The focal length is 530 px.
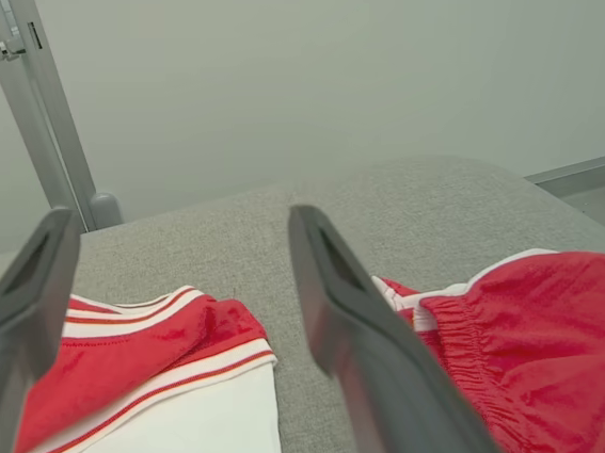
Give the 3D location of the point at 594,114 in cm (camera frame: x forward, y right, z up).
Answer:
(89.5, 42.6, 17.1)

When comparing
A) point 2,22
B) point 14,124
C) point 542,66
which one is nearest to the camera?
point 2,22

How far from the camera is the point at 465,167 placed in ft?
1.50

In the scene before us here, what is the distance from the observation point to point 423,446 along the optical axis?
7.0 cm

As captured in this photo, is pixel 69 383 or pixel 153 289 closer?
pixel 69 383

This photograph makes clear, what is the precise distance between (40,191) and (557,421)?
0.62 meters

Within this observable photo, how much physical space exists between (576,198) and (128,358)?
0.92 m

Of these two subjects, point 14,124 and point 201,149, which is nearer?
point 14,124

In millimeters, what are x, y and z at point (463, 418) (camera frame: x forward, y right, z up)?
(74, 19, -24)

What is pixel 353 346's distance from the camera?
0.08 meters

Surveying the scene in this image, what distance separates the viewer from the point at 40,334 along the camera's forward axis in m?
0.08

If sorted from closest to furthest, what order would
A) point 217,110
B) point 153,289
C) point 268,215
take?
point 153,289 < point 268,215 < point 217,110

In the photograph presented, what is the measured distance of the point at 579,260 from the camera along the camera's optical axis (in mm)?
309

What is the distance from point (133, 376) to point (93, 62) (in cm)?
46.3

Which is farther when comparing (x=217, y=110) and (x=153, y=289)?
(x=217, y=110)

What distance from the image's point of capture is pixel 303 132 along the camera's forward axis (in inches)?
29.48

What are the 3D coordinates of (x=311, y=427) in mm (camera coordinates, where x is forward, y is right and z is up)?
(267, 2, -96)

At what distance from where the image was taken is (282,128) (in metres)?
0.73

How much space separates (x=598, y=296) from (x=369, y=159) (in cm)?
52.3

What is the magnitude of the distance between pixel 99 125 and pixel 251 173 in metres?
0.23

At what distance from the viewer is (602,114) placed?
2.953 feet

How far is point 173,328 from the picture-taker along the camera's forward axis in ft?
0.97

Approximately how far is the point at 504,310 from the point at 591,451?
7.6cm
